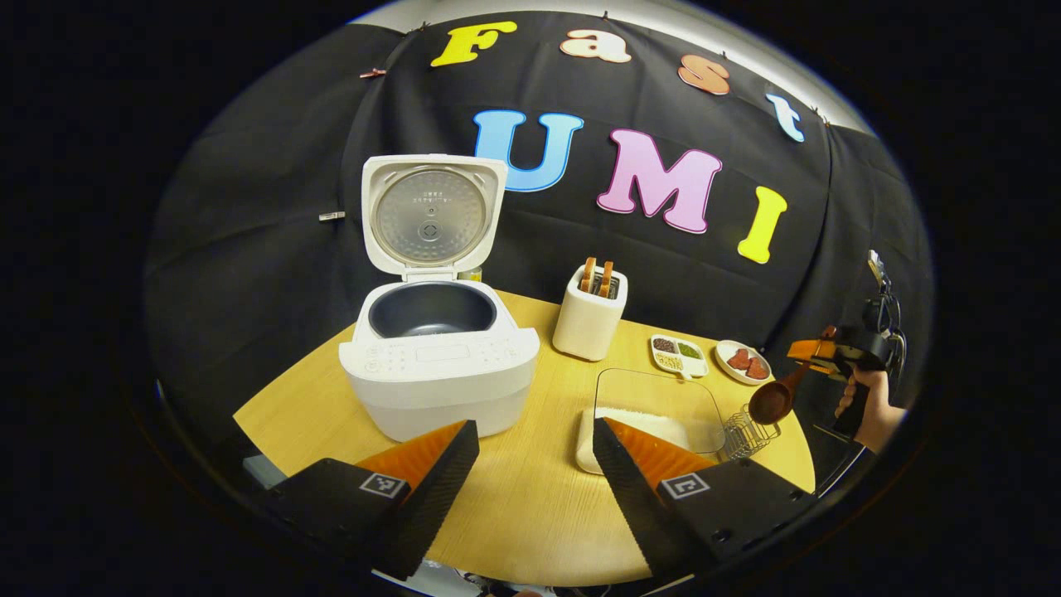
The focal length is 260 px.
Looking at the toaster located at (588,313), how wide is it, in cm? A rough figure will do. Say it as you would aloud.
Twelve centimetres
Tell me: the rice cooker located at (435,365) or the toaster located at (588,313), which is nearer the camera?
The rice cooker
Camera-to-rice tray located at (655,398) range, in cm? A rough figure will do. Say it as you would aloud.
Forty-seven centimetres
